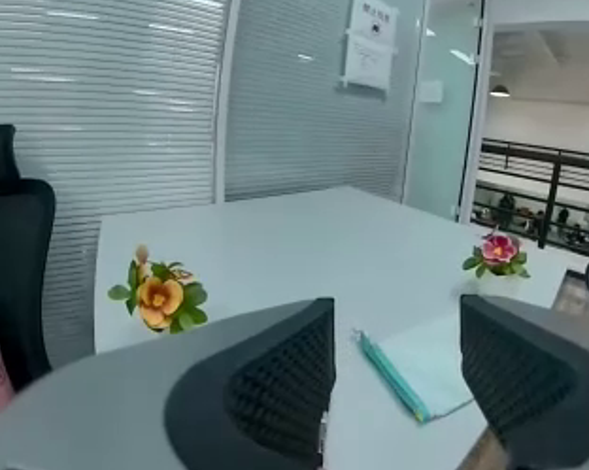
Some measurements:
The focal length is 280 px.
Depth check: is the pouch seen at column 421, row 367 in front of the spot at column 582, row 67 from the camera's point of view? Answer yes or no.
Yes.
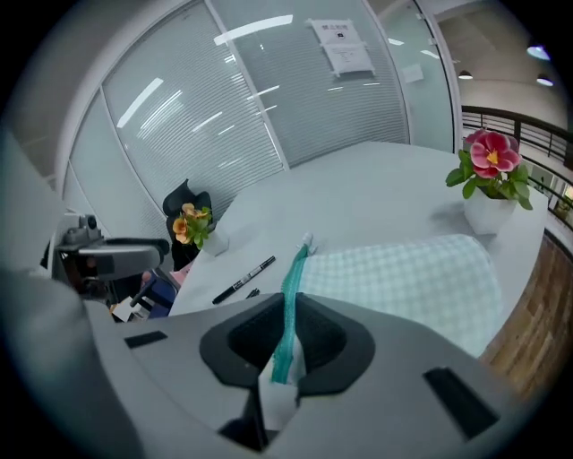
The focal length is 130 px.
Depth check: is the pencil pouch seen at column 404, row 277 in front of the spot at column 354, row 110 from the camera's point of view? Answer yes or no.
Yes.
